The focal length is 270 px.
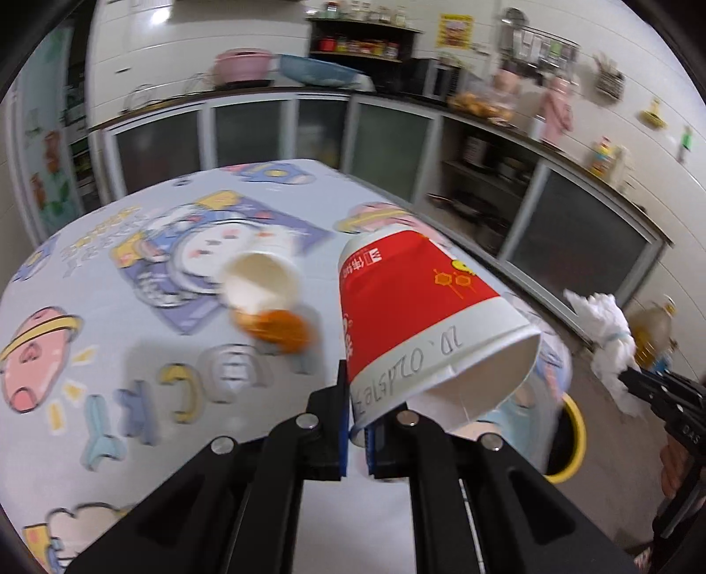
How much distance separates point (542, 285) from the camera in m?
1.043

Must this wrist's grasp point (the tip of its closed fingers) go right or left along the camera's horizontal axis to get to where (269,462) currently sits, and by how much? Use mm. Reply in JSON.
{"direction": "left", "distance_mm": 20}

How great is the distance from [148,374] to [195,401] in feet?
0.185

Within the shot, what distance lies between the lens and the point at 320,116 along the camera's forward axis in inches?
52.57

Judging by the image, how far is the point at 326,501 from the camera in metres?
0.141

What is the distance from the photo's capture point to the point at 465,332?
0.225 feet

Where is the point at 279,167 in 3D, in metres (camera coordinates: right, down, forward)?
(-0.170, -0.307, 0.553)

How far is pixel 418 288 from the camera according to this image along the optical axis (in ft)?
0.292

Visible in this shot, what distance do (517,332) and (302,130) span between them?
1650 mm

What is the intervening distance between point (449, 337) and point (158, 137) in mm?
1391

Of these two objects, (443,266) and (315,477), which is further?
(443,266)

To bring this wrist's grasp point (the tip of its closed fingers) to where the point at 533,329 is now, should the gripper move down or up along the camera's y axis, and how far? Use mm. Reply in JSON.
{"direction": "up", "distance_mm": 27}

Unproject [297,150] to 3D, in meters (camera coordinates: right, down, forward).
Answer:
(-0.330, -0.888, 1.405)

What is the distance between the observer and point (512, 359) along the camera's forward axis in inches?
3.48

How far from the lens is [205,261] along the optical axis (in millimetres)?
296

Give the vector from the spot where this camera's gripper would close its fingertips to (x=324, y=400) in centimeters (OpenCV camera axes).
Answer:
(-0.9, -0.3, -4.7)

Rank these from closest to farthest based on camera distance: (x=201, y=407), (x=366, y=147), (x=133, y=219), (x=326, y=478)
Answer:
1. (x=326, y=478)
2. (x=201, y=407)
3. (x=133, y=219)
4. (x=366, y=147)

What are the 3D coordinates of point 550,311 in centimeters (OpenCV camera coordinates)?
(93.5, 5.4, 103.2)

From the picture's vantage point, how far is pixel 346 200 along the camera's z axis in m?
0.459

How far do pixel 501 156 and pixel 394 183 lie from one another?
64.9cm

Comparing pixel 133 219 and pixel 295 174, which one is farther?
pixel 295 174

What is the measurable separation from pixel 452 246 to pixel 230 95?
1.246 meters

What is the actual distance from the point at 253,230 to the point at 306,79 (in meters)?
1.422

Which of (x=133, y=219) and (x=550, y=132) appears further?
(x=550, y=132)

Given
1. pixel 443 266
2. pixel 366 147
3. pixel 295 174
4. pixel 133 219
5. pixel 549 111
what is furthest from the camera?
pixel 366 147

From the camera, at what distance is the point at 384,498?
0.145 meters

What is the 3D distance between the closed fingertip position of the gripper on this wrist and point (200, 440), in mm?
132
